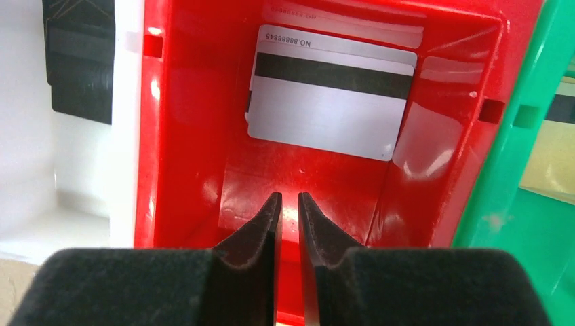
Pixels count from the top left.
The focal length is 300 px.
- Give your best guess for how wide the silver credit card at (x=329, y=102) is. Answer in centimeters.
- Just about 6 centimeters.
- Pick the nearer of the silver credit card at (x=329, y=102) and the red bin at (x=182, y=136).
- Closer: the red bin
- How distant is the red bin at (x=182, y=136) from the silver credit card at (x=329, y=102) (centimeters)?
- Roughly 8 centimeters.
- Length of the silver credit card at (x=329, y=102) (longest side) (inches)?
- It comes to about 3 inches.
